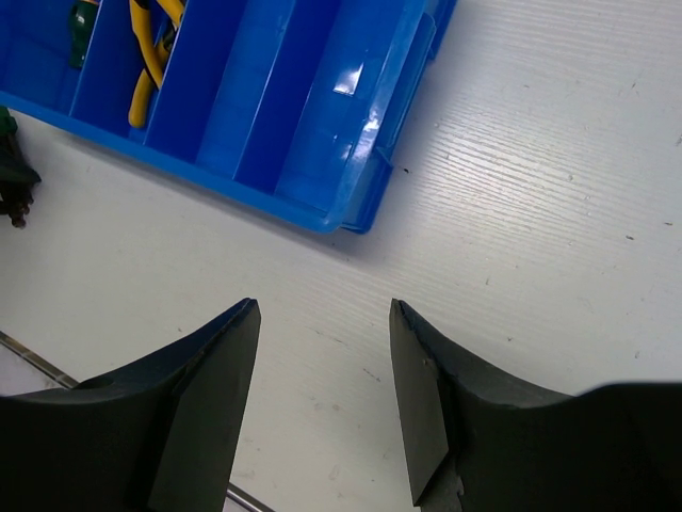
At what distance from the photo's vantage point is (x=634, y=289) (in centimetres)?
26.0

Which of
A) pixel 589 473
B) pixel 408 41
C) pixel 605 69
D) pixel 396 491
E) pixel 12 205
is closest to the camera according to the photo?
pixel 589 473

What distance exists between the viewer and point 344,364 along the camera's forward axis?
12.76 inches

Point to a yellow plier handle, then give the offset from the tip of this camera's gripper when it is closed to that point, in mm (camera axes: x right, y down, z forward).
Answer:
(144, 54), offset (-159, -190, 196)

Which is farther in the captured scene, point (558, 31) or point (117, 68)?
point (117, 68)

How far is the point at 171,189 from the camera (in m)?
0.38

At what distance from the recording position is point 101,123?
361 millimetres

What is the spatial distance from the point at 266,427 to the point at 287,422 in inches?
0.77

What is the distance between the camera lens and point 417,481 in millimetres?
100

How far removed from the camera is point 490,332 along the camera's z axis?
0.29 metres

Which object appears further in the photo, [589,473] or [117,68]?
[117,68]

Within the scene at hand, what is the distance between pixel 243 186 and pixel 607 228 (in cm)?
23.2

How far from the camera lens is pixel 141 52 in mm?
348

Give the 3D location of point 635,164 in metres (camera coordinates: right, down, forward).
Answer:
(0.185, -0.061, 0.259)

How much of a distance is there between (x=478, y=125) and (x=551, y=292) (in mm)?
124

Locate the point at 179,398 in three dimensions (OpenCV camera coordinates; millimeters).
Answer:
(-30, 25, 77)

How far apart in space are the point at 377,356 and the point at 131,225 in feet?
0.85

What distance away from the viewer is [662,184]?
0.833 ft
